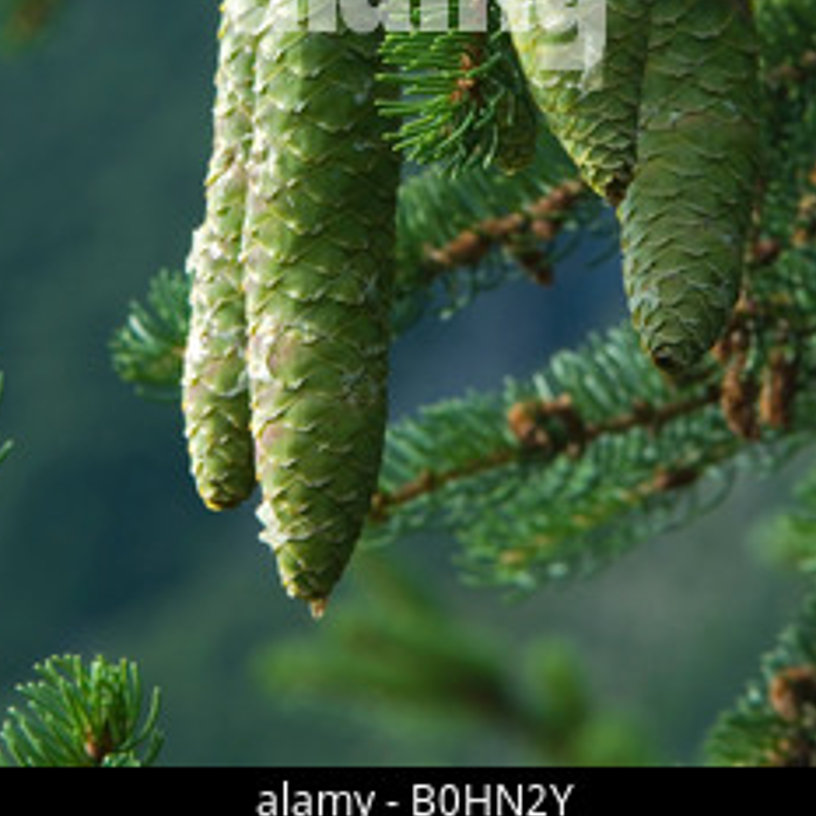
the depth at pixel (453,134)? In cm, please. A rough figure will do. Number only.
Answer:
66
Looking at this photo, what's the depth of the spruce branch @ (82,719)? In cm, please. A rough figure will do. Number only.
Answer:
68
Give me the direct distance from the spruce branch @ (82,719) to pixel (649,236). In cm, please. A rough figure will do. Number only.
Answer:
16
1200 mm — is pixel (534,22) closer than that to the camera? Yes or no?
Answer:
yes
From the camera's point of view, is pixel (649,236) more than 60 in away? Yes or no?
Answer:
no
